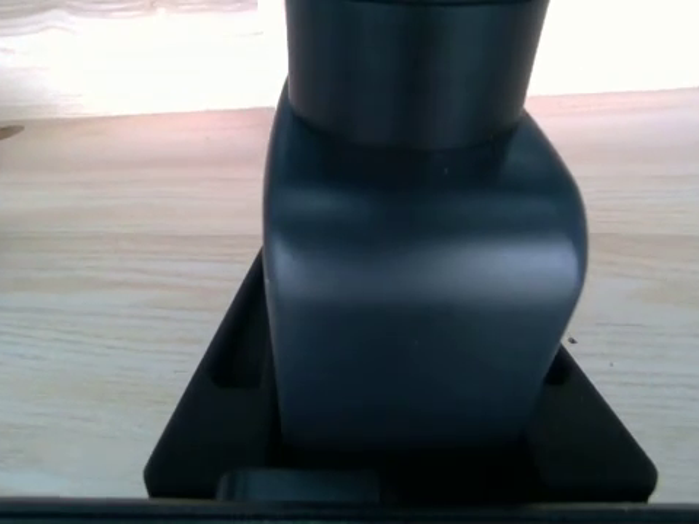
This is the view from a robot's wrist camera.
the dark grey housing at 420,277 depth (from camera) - 2.1 inches
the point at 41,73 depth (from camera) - 18.4 inches
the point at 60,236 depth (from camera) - 11.9 inches
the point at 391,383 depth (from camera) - 2.5 inches
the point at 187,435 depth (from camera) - 2.8 inches
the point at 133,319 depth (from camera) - 9.1 inches
